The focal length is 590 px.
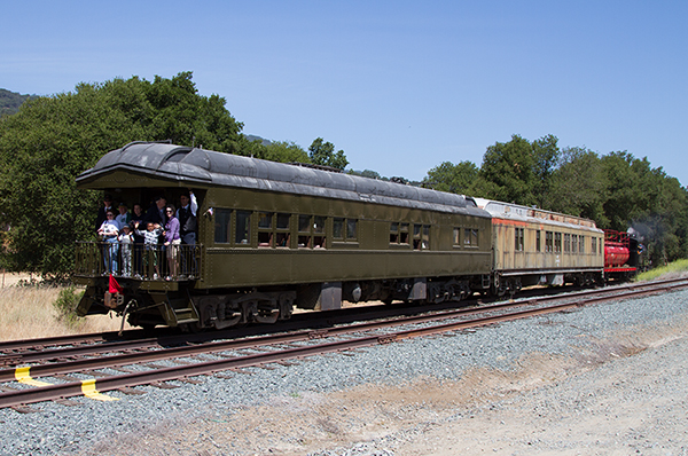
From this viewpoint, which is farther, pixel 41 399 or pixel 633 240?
pixel 633 240

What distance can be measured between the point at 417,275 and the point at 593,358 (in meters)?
5.61

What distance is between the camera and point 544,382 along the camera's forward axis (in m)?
10.2

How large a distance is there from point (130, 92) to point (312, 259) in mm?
30445

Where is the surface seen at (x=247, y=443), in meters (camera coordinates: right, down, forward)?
(-0.99, 2.21, 6.04)

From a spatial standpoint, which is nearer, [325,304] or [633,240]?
[325,304]

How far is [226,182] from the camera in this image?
439 inches

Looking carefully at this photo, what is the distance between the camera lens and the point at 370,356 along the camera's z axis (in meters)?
10.3

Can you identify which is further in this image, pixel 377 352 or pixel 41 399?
pixel 377 352

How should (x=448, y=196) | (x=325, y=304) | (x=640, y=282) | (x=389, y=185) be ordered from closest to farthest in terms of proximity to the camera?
1. (x=325, y=304)
2. (x=389, y=185)
3. (x=448, y=196)
4. (x=640, y=282)

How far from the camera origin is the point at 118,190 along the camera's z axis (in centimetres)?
1214

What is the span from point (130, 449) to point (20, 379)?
3289 millimetres

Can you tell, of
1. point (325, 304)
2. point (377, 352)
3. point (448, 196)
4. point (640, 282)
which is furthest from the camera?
point (640, 282)

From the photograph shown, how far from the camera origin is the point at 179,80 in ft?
137

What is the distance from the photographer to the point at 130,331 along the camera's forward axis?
40.2 feet

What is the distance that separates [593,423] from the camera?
7.34 m

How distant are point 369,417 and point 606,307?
544 inches

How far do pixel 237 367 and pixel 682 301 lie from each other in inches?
710

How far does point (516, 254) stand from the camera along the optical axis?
22141 millimetres

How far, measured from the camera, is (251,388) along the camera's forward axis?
26.2 feet

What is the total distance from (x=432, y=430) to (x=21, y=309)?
11679 mm

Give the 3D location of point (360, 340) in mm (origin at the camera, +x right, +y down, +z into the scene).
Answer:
(322, 2185, 11414)

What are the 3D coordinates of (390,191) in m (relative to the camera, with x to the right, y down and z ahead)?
(1.25, -0.97, 15.91)
